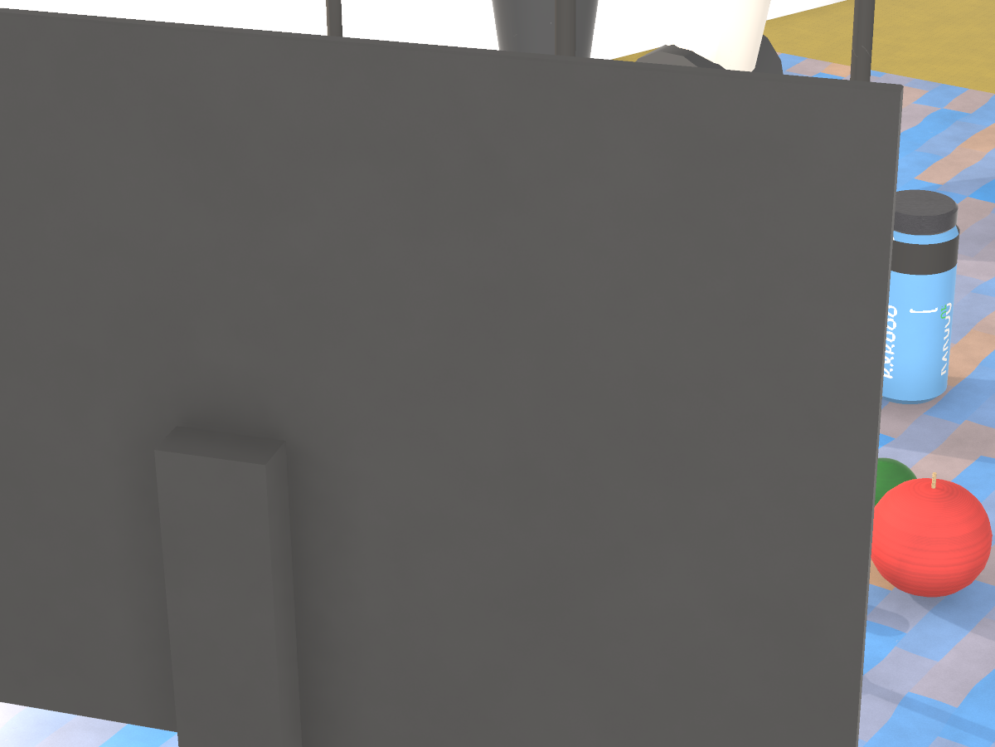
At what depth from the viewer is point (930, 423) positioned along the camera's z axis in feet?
5.63

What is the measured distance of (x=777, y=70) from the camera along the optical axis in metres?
1.99

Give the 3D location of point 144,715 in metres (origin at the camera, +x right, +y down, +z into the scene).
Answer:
(-0.178, 0.172, 1.188)

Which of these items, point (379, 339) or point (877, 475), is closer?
point (379, 339)

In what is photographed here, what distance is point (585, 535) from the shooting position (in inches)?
42.01

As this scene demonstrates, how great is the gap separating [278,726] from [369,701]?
4.6cm

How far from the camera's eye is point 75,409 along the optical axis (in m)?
1.12

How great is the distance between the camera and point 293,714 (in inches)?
45.14

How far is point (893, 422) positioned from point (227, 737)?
2.382 ft

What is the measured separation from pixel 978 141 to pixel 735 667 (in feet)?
4.19

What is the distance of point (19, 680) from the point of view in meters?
1.20

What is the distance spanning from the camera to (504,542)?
108.1 cm

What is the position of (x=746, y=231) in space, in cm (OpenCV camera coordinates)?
(10.4, -5.9, 98.1)

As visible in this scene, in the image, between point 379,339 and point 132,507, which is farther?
point 132,507

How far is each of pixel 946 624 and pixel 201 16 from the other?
3.13 m

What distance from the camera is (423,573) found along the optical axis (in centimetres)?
110.2

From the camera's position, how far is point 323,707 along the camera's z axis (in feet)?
3.78

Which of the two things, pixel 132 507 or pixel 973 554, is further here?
pixel 973 554

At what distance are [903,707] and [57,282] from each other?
583 millimetres

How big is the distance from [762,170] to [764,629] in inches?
8.65

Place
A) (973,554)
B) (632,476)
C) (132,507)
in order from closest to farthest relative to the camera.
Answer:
(632,476) < (132,507) < (973,554)

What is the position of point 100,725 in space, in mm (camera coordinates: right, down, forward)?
(-232, 206, 1376)

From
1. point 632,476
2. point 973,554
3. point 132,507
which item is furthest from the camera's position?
point 973,554
